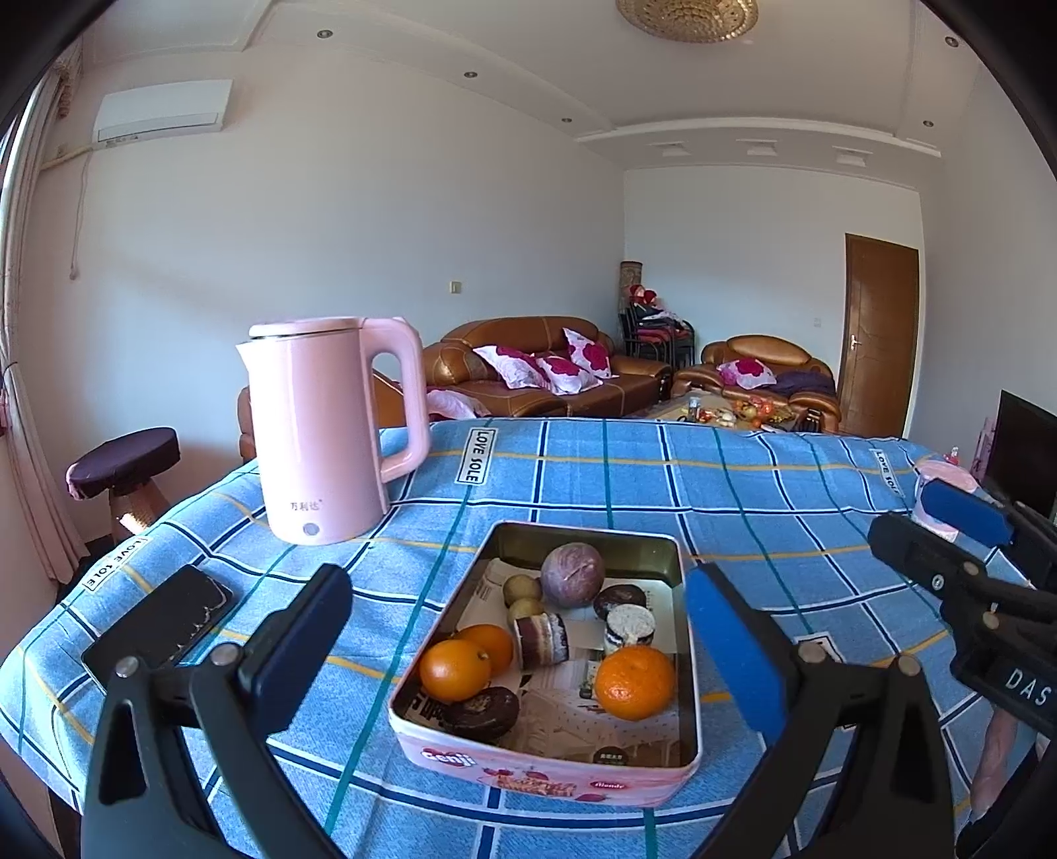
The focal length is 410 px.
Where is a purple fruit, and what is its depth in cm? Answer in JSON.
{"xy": [574, 571], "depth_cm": 26.8}
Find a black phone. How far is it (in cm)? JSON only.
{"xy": [189, 604], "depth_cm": 23.4}
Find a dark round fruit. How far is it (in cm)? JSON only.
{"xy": [618, 595], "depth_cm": 26.7}
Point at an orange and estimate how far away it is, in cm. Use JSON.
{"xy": [636, 678], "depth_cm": 18.5}
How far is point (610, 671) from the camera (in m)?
0.194
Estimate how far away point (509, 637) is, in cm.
23.0
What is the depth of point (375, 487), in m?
0.403
